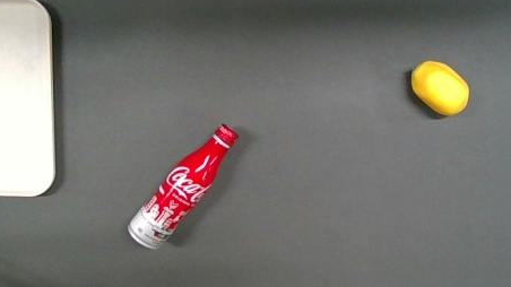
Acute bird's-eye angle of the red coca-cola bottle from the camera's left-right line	50°
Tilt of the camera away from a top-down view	5°
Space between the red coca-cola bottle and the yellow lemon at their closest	9.4 in
